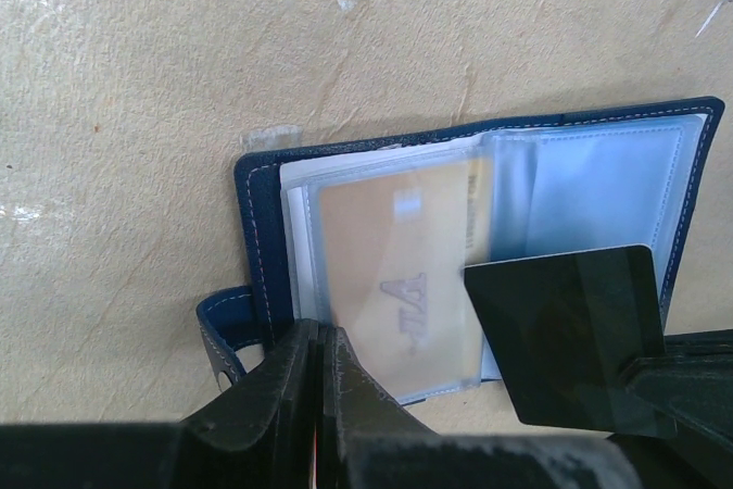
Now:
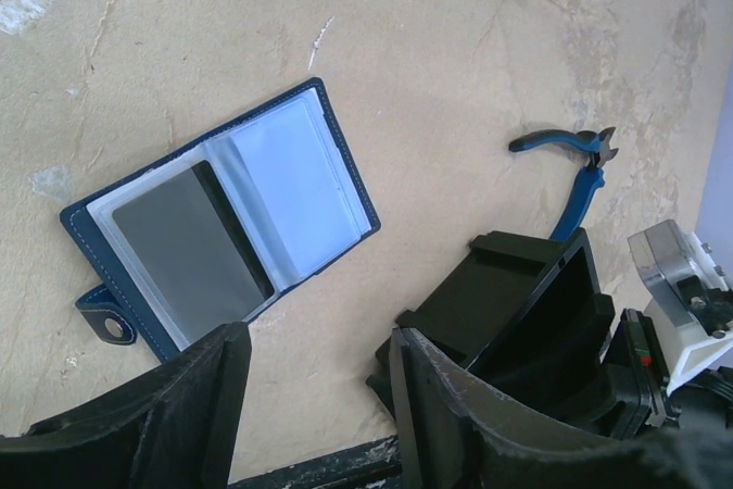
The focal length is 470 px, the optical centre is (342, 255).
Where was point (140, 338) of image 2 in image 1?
hidden
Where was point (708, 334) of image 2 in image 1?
moved
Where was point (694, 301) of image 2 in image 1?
moved
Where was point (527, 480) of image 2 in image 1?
on the gripper
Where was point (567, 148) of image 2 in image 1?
out of view
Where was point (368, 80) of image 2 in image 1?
out of view
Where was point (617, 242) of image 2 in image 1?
out of view
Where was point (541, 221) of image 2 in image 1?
out of view
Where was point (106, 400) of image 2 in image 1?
on the gripper
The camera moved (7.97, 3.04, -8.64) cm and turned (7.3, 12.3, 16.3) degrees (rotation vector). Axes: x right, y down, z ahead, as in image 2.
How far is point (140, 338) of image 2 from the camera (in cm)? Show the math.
Same point in image 1: hidden, so can't triangulate
Estimated depth ≈ 24.3 cm
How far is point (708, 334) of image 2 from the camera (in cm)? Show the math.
Same point in image 1: it moved, so can't triangulate
Estimated depth ≈ 21.9 cm
